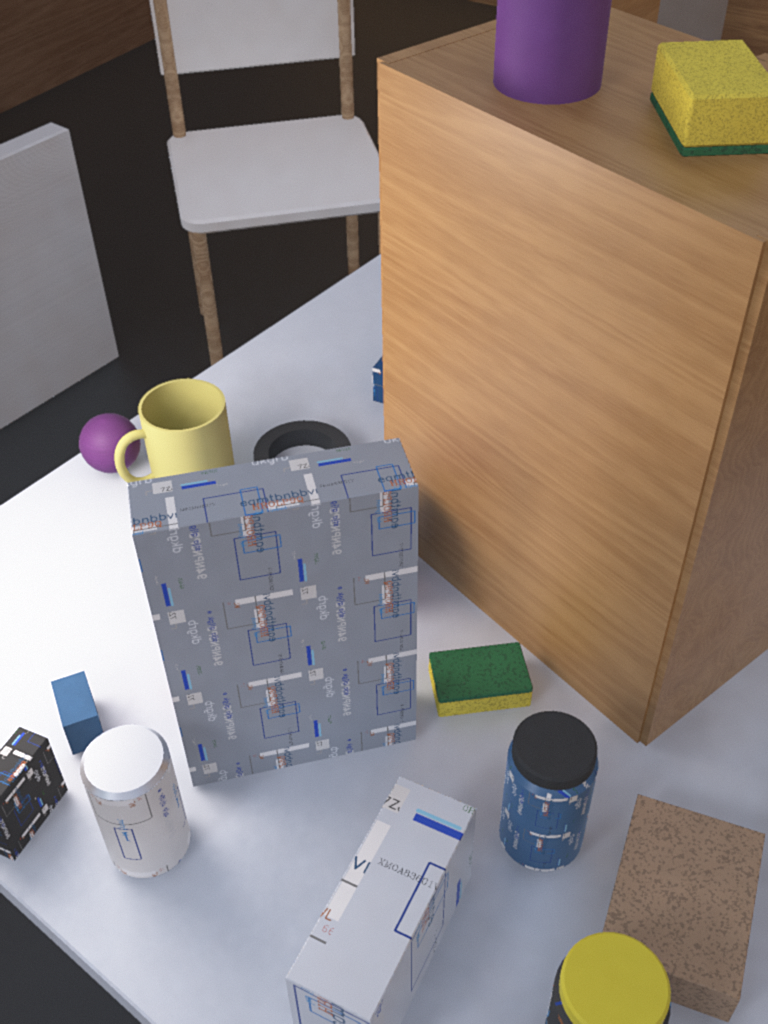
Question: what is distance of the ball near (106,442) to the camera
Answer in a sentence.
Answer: I'd say 117.8 centimeters.

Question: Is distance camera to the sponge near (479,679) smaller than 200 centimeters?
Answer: Yes

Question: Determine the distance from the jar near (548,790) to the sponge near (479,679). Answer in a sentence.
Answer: It's about 19.4 centimeters.

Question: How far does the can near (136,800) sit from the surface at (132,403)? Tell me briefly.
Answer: approx 177.5 centimeters

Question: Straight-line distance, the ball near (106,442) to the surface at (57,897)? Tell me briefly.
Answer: roughly 49.8 centimeters

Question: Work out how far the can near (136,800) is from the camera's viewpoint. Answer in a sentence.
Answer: The can near (136,800) sits about 79.0 centimeters away.

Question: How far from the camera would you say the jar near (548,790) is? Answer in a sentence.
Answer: The jar near (548,790) sits about 78.9 centimeters away.

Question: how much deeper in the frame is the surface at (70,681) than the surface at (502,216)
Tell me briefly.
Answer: by 17.6 centimeters

